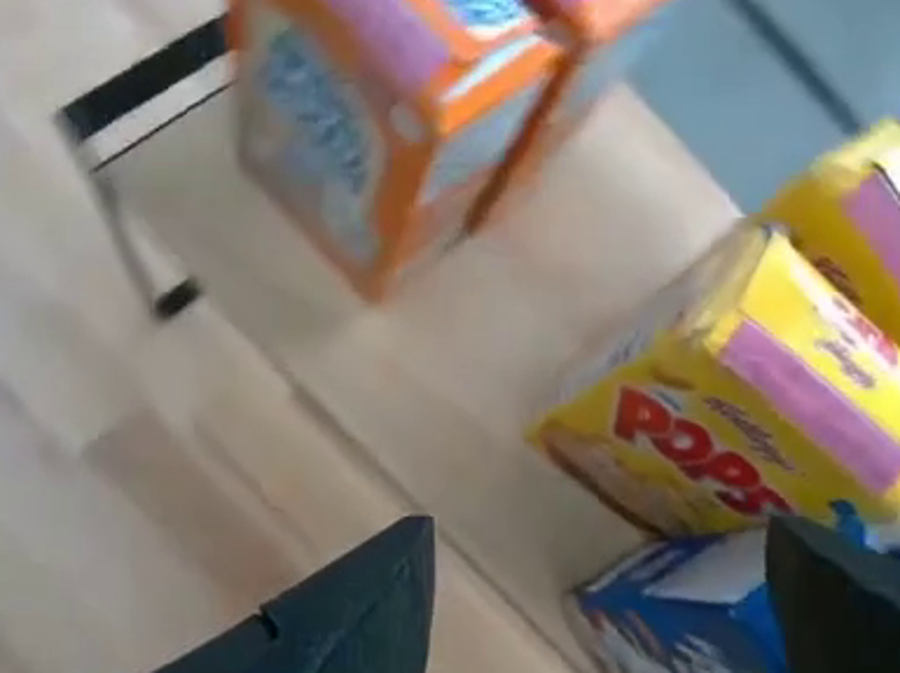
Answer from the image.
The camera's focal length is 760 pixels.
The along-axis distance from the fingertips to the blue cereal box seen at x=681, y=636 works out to 7 cm.
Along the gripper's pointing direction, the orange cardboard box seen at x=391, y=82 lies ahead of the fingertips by 9 cm.
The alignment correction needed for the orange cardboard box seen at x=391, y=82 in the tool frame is 4 cm left and 7 cm up.
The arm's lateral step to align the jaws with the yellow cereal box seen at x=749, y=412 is 4 cm right.
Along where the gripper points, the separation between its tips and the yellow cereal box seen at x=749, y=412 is 8 cm.
